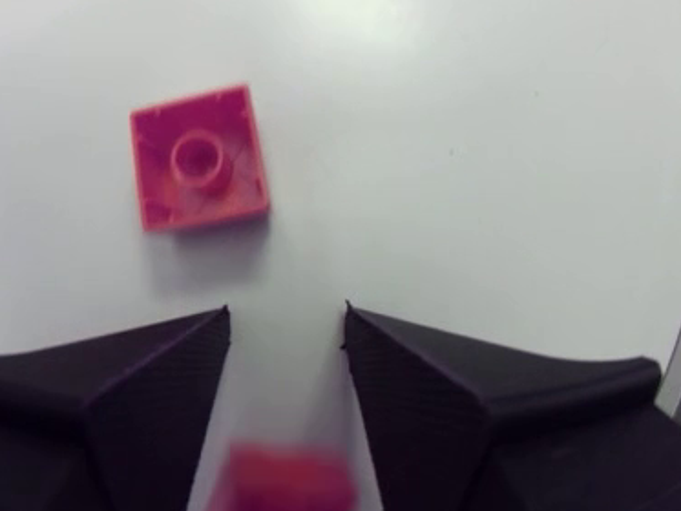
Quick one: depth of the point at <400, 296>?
~12.0 cm

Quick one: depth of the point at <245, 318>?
~11.5 cm

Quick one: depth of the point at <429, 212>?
~12.2 cm

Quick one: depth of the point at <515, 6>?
~12.7 cm

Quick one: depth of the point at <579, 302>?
~12.8 cm

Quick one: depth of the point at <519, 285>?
~12.5 cm

